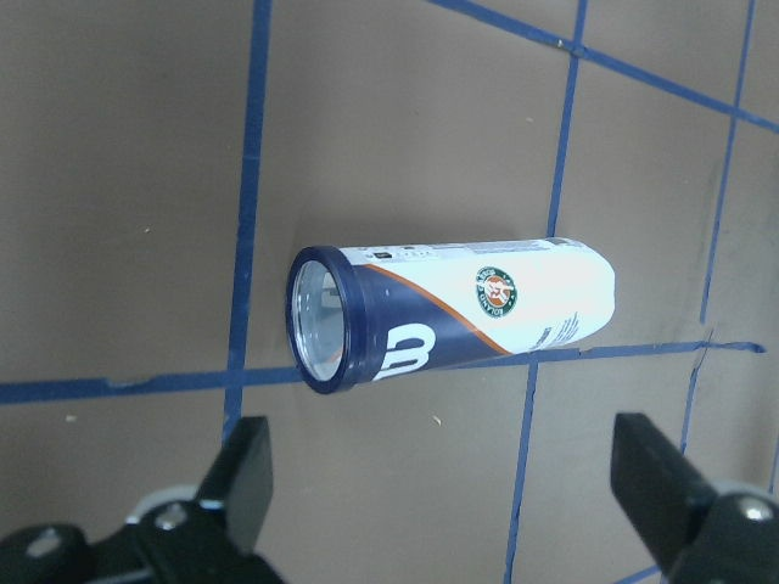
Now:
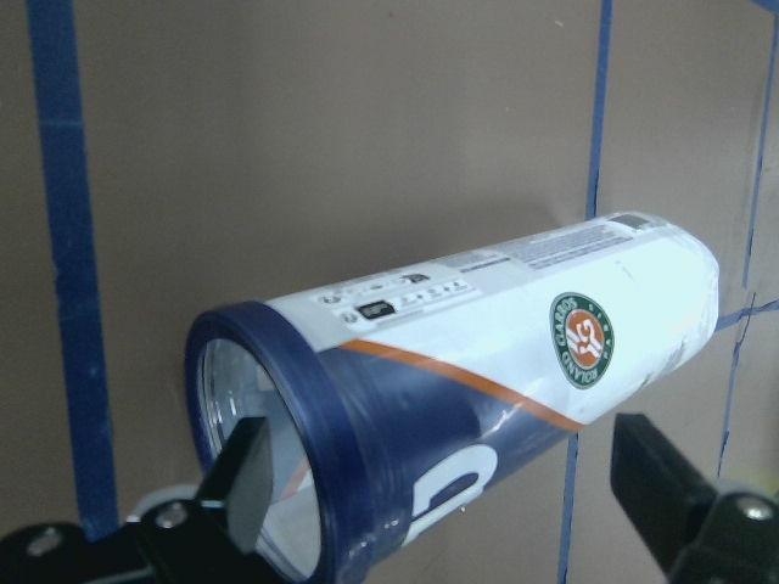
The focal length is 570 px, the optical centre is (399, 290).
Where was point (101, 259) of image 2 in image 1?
[258, 222]
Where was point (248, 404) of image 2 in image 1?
[316, 302]
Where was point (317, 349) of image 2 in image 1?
[352, 264]
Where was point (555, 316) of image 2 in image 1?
[480, 276]
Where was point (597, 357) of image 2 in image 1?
[503, 302]
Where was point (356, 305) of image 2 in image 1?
[373, 252]
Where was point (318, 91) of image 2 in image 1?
[371, 151]
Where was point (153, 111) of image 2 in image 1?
[290, 155]
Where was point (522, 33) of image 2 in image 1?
[501, 124]
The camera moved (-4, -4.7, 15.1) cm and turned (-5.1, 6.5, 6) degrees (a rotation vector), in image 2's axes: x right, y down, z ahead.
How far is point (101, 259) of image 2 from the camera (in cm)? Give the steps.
Match in image 1: (258, 222)
Lens distortion: small
Without the rotation = (258, 222) rotated by (5.1, -6.5, -6) degrees = (175, 186)
Parallax in x = 175 - 101 = 74 px
Pixels from centre = 175 - 399 = -224 px
Depth = (focal length · move right - pixels from centre · move ahead) / parallax = (570 · (-4) - (-224) · 15.1) / 74 = (-2280 - (-3382.4)) / 74 = 1102.4 / 74 = 14.9 cm
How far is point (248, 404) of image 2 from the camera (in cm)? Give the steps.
Match in image 1: (316, 302)
Lens distortion: small
Without the rotation = (316, 302) rotated by (5.1, -6.5, -6) degrees = (248, 263)
Parallax in y = 263 - 404 = -141 px
Pixels from centre = 263 - 290 = -27 px
Depth = (focal length · move down - pixels from centre · move ahead) / parallax = (570 · (-4.7) - (-27) · 15.1) / (-141) = (-2679 - (-407.7)) / (-141) = -2271.3 / (-141) = 16.1 cm
